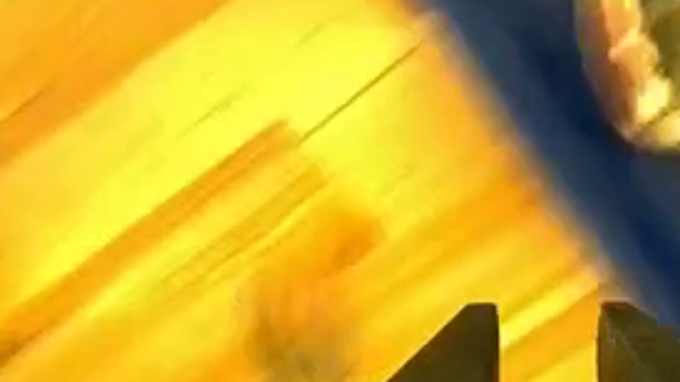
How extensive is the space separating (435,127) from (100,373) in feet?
0.39

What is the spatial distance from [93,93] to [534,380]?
0.14m

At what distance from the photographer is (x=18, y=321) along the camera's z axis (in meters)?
0.24

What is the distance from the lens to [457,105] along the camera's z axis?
8.30 inches

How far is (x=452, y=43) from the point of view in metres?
0.21

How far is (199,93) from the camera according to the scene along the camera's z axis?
0.730ft

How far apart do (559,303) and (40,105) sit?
0.491 ft

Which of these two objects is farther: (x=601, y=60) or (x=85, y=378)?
(x=85, y=378)

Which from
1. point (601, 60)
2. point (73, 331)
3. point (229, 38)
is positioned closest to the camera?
point (601, 60)

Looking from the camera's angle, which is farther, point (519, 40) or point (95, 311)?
point (95, 311)

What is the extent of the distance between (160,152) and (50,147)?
0.097 ft

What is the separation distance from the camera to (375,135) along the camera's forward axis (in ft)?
0.71

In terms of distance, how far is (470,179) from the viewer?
0.704 ft

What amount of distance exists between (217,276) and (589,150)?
10.8 centimetres

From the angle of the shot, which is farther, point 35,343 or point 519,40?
point 35,343

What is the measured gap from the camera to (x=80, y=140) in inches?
9.09

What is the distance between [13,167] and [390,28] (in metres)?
0.11

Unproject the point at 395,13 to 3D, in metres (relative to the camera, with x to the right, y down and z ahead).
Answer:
(0.015, -0.046, 0.209)

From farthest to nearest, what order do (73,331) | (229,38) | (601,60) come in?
(73,331) > (229,38) > (601,60)

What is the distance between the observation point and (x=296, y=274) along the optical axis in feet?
0.75

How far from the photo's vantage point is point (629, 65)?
0.18 m

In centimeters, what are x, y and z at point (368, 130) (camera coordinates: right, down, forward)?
(0.8, -1.6, 21.7)

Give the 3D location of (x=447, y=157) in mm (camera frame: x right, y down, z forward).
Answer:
(29, -9, 214)
